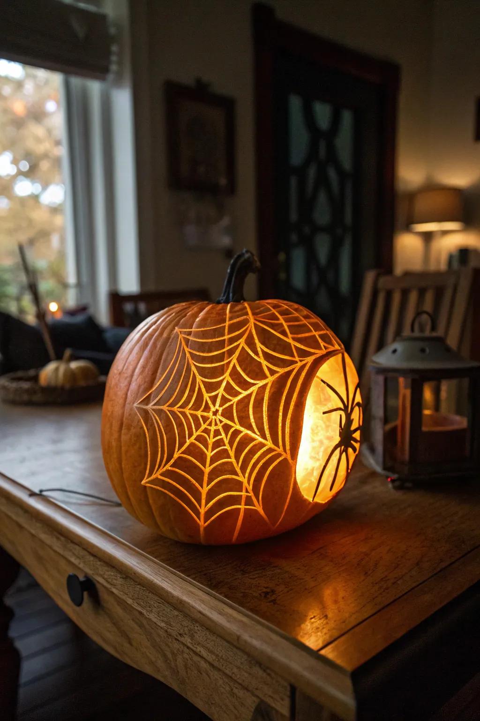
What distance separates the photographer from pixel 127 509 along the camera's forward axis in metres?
0.55

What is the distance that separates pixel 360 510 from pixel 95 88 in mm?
2820

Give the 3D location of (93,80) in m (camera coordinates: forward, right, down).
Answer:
(2.74, -0.74, -1.41)

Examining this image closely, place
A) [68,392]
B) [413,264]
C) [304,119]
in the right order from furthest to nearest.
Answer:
[413,264] → [304,119] → [68,392]

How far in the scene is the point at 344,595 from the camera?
415 millimetres

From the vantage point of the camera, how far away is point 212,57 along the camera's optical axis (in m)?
2.91

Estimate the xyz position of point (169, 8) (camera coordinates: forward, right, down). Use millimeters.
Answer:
(2727, -355, -1768)

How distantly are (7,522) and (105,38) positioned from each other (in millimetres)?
2579

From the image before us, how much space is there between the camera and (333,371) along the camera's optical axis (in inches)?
20.6

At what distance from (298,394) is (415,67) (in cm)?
457

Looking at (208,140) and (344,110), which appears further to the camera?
(344,110)

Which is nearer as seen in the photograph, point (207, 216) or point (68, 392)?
point (68, 392)

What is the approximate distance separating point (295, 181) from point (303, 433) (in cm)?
332

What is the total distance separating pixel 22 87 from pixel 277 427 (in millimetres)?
2742

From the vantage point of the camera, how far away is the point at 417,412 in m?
0.64

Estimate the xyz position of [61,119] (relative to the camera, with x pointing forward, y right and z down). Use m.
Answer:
(2.79, -0.92, -1.24)

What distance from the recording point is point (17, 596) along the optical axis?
1.63 m

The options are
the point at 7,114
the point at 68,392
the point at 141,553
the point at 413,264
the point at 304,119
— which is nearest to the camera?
the point at 141,553

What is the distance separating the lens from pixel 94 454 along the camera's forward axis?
0.83m

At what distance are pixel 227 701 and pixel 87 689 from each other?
36.8 inches

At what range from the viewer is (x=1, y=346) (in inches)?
70.2

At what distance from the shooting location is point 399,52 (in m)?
4.04

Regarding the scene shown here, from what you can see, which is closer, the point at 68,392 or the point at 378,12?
the point at 68,392
